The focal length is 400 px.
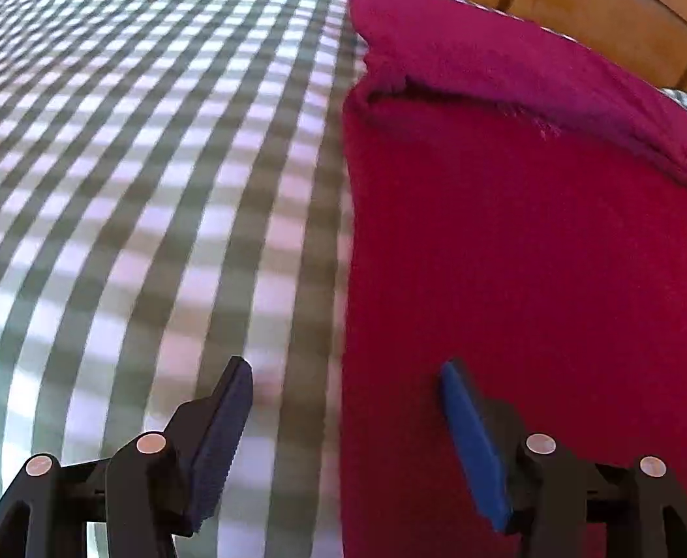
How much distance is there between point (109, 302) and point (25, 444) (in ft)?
0.211

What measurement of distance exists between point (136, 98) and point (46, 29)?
0.219m

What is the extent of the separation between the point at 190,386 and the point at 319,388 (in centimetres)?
4.3

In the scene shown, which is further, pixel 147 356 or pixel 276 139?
pixel 276 139

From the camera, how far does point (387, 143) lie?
200mm

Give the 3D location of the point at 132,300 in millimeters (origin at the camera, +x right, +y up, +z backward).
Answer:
(-79, -9, -136)

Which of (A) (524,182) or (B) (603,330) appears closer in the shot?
(B) (603,330)

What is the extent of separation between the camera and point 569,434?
0.420 ft

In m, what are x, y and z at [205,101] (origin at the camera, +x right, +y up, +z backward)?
(-0.083, 0.106, -0.213)

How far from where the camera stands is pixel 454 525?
10.6cm

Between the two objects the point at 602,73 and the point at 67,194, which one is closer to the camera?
the point at 67,194

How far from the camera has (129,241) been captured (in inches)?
5.93

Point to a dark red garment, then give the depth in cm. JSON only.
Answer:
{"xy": [543, 254], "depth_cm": 17.5}

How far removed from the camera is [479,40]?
249 mm

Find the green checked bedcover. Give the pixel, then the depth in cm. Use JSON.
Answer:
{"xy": [87, 171], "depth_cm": 16.9}

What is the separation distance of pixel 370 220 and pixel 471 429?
0.101 meters

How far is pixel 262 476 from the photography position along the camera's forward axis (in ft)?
0.367

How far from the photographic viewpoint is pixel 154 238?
153 mm

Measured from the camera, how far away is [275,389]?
128 millimetres
